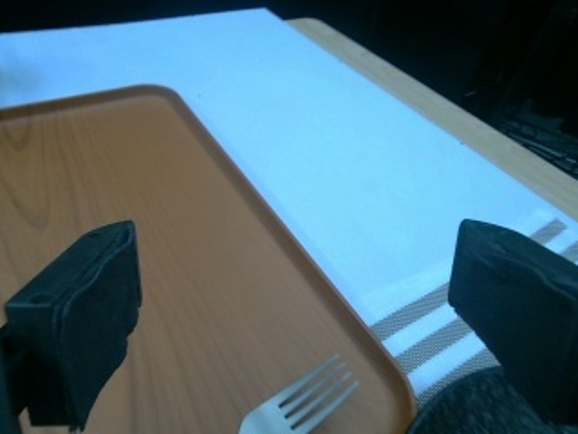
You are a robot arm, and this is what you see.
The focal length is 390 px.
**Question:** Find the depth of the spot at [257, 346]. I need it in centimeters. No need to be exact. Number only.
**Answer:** 23

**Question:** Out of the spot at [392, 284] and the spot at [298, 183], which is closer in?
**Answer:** spot at [392, 284]

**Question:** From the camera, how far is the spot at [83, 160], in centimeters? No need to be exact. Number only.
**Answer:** 31

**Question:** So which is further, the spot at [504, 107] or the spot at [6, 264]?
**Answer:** spot at [504, 107]

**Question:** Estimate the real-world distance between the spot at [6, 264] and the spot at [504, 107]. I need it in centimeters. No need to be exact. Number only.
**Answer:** 164

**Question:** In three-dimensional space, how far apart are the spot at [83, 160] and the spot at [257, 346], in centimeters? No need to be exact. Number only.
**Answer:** 21

